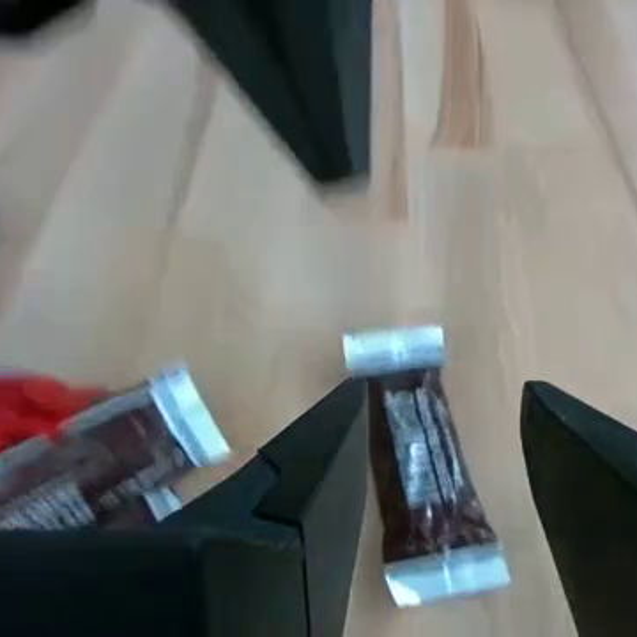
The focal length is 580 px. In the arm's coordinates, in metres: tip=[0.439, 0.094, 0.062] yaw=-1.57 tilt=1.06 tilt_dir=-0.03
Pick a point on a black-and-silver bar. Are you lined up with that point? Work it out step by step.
Black-and-silver bar: at (418, 469)
Where the gripper would land if lowered vertically: (434, 516)
Offset right in the picture: about -0.004 m
Offset up in the picture: about 0.012 m
Picture right, in the arm's axes = (cos(yaw), sin(yaw)) = (cos(-1.57), sin(-1.57)) = (0.001, -1.000)
Picture up, in the arm's axes = (-sin(yaw), cos(yaw)) = (1.000, 0.001)
Move = offset right * picture right + offset up * picture up = -0.004 * (0.001, -1.000) + 0.012 * (1.000, 0.001) = (0.012, 0.004) m
Target = tip + move = (0.439, 0.094) + (0.012, 0.004) = (0.451, 0.098) m
Distance to move = sqrt(0.012^2 + 0.004^2) = 0.013 m
Lined up (within 0.02 m)? 0.013 < 0.02, so yes
